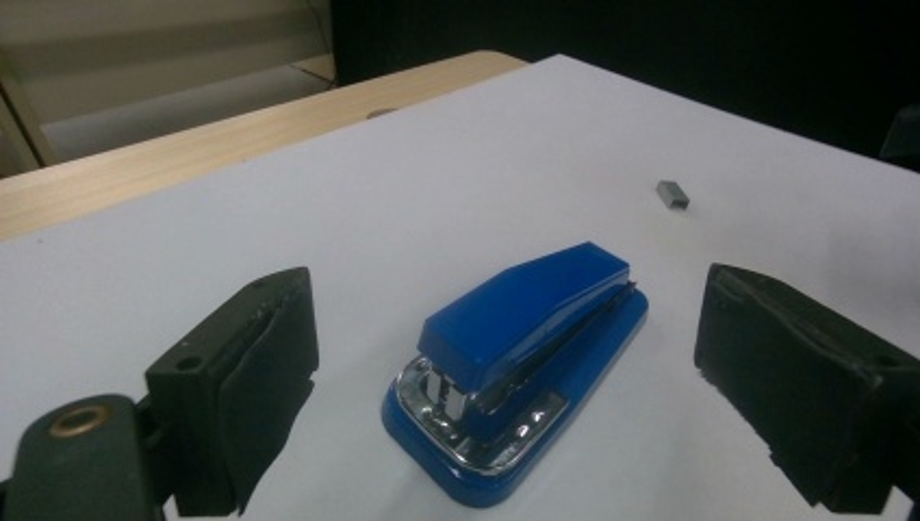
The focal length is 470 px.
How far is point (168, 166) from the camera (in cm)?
32.3
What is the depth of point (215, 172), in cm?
28.6
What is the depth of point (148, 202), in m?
0.26
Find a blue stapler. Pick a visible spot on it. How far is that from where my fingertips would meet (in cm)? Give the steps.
Where the fingertips would meet: pixel (500, 292), depth: about 11.4 cm
Blue stapler: pixel (521, 344), depth: about 14.7 cm
Forward = object depth - fingertip depth = 14.7 - 11.4 = 3.3 cm
Right of the fingertips: about 1.0 cm
Down from the fingertips: about 1.9 cm
Straight-line distance = sqrt(forward^2 + right^2 + down^2) = sqrt(3.3^2 + 1.0^2 + 1.9^2) = 3.9 cm
